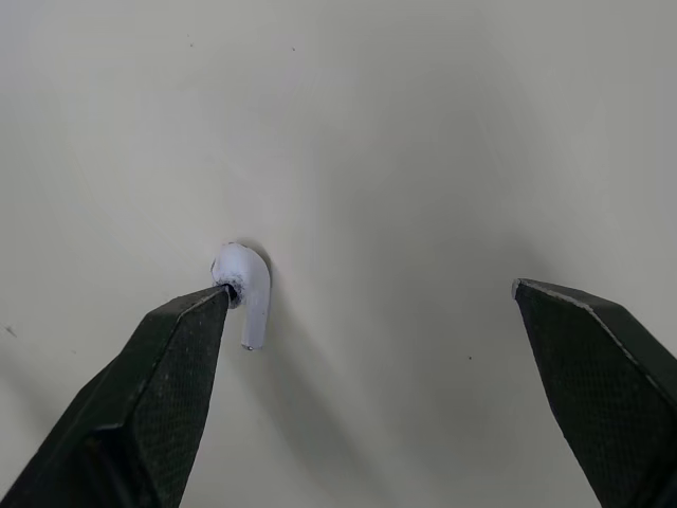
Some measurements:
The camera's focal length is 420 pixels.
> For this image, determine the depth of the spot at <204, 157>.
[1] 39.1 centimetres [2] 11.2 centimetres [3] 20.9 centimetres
2
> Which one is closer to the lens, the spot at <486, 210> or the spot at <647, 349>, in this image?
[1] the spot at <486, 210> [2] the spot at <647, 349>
2
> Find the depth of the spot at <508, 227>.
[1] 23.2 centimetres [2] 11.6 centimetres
2
